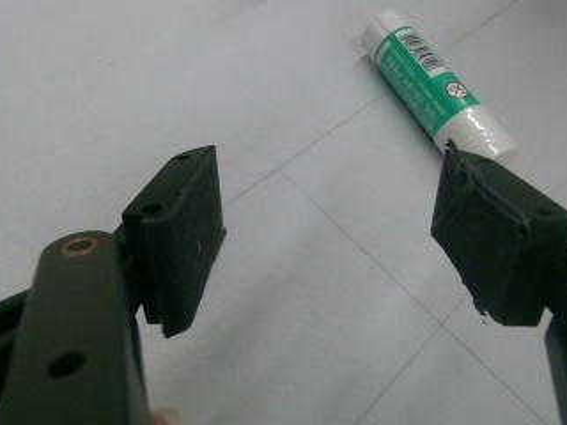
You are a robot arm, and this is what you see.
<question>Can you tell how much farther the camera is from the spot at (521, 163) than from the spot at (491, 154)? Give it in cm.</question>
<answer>2.5 cm</answer>
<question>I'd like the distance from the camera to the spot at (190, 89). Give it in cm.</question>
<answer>19.3 cm</answer>
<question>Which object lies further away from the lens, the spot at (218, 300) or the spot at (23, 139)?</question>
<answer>The spot at (23, 139)</answer>
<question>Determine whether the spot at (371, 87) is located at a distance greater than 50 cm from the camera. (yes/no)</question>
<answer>No</answer>
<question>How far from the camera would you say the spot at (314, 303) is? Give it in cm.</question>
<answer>14.3 cm</answer>
